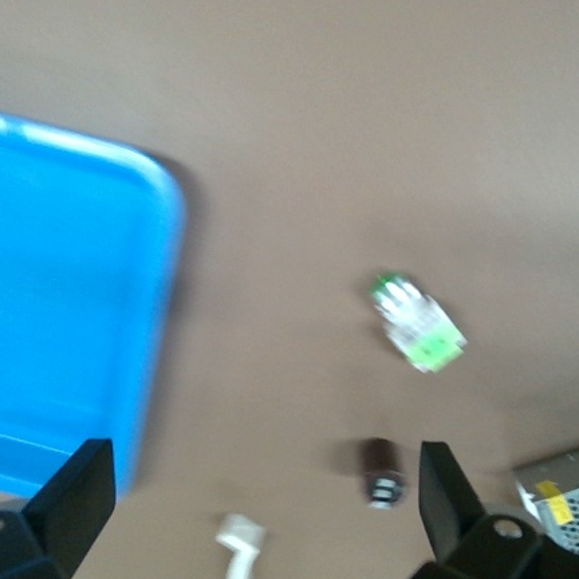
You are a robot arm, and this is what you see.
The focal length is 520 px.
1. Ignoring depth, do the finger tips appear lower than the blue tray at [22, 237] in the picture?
yes
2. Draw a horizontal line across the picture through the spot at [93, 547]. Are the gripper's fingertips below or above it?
above
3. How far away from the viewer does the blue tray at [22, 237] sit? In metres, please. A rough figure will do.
about 0.36 metres
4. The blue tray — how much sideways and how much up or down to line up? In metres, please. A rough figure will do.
left 0.18 metres, then up 0.07 metres
